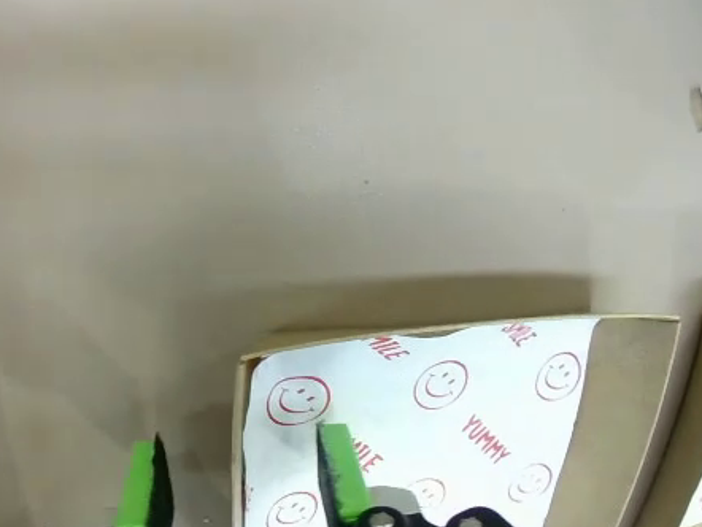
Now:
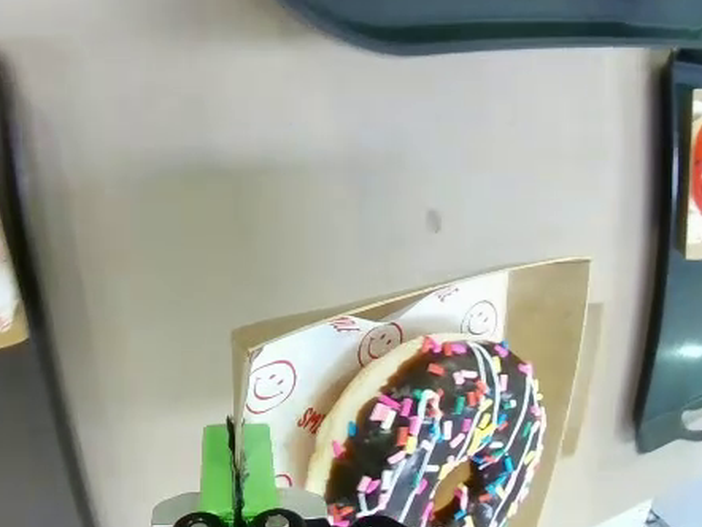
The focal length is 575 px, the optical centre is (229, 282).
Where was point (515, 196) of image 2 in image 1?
out of view
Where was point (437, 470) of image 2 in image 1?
out of view
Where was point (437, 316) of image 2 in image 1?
moved
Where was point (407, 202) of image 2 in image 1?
[665, 71]
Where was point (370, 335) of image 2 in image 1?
moved
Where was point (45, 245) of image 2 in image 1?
out of view
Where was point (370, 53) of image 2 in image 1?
out of view
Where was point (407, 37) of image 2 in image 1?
out of view
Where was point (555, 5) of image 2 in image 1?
out of view
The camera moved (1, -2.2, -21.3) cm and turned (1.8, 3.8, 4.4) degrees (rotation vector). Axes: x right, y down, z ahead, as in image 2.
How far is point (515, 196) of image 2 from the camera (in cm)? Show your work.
Same point in image 1: out of view, so can't triangulate
Estimated depth ~ 37.4 cm
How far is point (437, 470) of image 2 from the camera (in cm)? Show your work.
Same point in image 1: out of view, so can't triangulate
Estimated depth ~ 15.9 cm
